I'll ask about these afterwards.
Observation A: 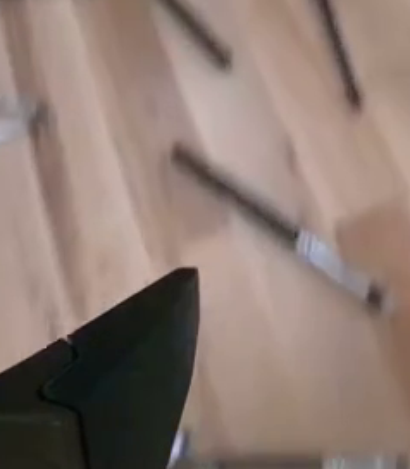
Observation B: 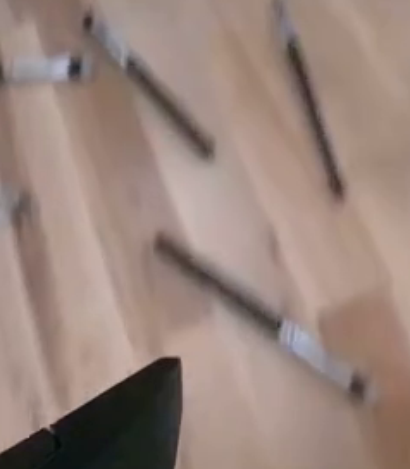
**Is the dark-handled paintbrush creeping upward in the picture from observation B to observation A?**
Yes

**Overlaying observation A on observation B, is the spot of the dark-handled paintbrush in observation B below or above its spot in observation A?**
Below

